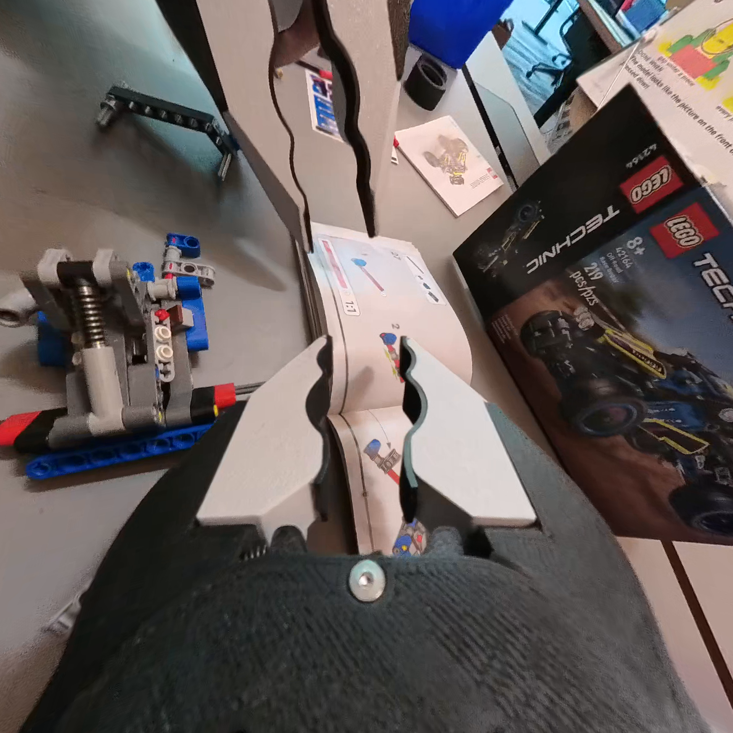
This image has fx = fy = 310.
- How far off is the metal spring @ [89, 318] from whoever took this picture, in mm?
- Roughly 90 mm from the viewpoint.
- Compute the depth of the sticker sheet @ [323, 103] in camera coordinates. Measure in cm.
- Maybe 27 cm.
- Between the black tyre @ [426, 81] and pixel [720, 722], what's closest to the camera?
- Pixel [720, 722], by the look of it.
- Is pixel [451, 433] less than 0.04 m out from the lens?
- no
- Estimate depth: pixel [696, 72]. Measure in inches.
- Around 10 in.
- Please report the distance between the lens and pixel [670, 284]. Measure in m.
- The camera is 0.17 m from pixel [670, 284].
